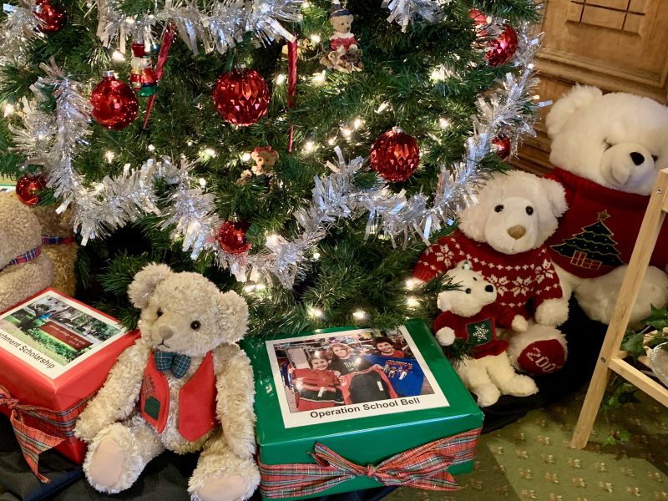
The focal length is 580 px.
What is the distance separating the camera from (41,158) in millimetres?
1008

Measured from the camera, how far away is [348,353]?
1092mm

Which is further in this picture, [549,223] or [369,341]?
[549,223]

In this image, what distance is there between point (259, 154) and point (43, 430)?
60cm

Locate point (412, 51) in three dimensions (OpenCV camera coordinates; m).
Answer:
(0.13, -0.34, 1.00)

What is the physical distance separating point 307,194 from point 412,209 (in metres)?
0.20

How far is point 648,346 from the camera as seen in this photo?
115cm

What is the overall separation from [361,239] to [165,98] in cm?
48

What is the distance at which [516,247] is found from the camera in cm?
127

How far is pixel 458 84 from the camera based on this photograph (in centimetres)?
101

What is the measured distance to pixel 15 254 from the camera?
3.66 ft

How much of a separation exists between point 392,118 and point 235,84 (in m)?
0.38

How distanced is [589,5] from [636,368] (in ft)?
3.66

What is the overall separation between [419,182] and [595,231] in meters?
0.51

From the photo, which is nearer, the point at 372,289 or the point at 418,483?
the point at 418,483

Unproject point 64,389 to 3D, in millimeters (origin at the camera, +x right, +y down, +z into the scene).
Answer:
(-428, 221, 929)

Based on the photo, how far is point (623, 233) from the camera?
1.39 meters

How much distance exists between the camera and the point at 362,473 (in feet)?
3.19

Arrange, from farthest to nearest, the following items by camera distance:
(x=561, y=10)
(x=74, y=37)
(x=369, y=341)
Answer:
(x=561, y=10) → (x=369, y=341) → (x=74, y=37)

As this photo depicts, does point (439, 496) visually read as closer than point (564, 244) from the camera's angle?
Yes

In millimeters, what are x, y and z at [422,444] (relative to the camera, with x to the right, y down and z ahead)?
(149, 329, 991)

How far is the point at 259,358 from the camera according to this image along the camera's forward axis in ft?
3.51

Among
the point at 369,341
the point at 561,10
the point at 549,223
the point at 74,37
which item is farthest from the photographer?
the point at 561,10
